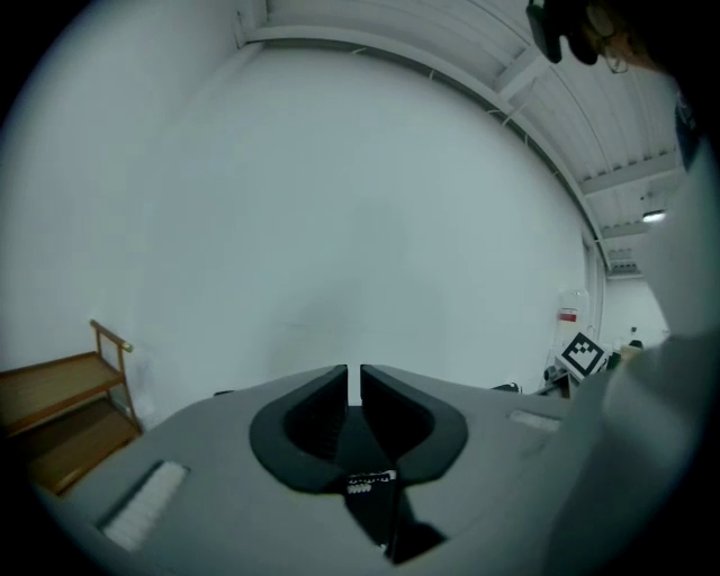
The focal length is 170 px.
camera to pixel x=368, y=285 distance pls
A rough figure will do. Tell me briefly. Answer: The camera is 24 inches from pixel x=368, y=285.
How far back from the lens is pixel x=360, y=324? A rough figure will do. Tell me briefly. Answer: About 23 inches from the camera.
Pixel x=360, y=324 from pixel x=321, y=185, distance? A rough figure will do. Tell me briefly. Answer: 21 inches
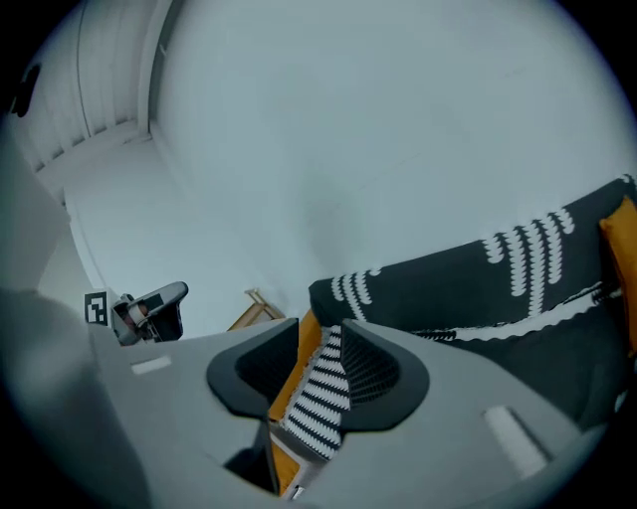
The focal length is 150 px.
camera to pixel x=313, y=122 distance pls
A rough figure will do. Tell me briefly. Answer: The camera is 15 inches from pixel x=313, y=122.
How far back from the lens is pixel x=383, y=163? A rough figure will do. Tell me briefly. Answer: About 15 inches from the camera.
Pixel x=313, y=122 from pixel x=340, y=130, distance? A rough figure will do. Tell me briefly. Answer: 4 inches
